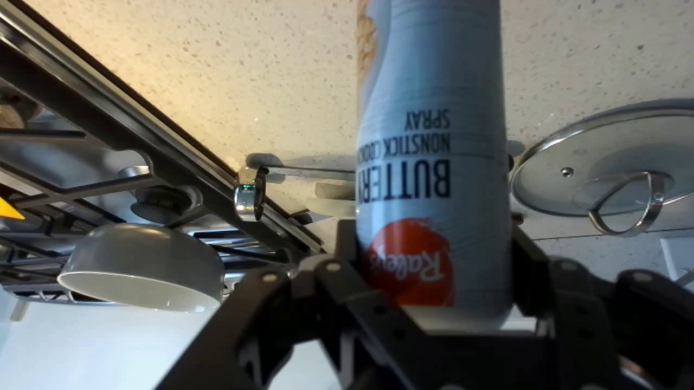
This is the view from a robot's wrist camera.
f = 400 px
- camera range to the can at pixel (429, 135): 127 mm
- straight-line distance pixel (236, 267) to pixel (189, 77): 346 mm
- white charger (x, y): no white charger in view
